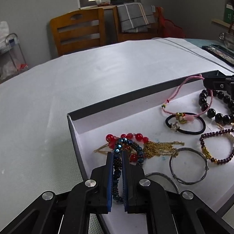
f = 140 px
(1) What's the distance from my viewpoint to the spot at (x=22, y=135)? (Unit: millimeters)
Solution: Approximately 191 mm.
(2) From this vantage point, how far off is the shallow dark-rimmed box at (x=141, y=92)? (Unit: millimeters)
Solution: Roughly 180 mm from the viewpoint.
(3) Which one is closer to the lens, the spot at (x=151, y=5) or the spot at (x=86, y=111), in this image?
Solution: The spot at (x=86, y=111) is in front.
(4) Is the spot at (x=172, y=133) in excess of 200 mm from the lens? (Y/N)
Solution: N
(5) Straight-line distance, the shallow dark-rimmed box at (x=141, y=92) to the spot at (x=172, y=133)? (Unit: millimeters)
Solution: About 69 mm.
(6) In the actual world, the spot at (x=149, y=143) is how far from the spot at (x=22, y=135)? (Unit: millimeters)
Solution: Around 198 mm.
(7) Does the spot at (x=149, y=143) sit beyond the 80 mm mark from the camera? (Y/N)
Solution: Y
